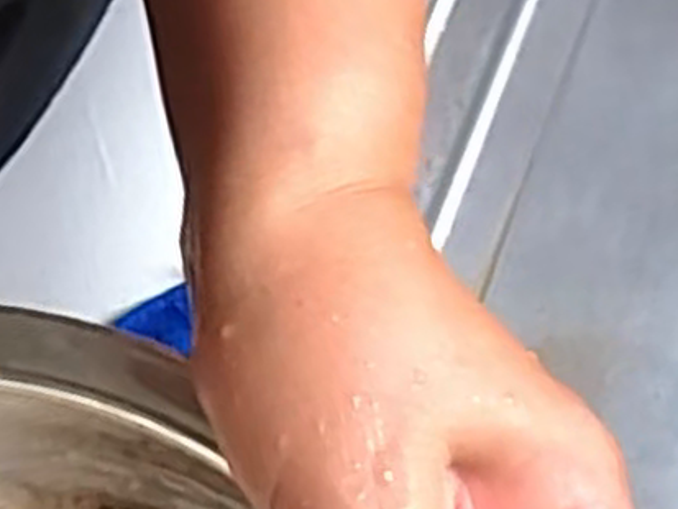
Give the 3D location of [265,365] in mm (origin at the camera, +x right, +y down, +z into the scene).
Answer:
(-12, 19, 208)

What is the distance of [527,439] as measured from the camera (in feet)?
0.700

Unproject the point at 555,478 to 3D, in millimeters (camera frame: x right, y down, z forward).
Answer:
(39, 41, 215)

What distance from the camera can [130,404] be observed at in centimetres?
24.2

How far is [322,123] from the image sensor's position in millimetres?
224

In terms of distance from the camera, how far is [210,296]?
22.0cm

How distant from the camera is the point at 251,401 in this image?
20.8 cm

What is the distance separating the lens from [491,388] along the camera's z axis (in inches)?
8.35

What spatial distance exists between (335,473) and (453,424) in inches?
0.89

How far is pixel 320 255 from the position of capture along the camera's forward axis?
0.215m

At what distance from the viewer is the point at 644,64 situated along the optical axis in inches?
23.94

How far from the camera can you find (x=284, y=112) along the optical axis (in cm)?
22.3

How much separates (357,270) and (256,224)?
0.80 inches

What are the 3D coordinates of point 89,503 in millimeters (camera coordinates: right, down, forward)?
(-63, 63, 312)
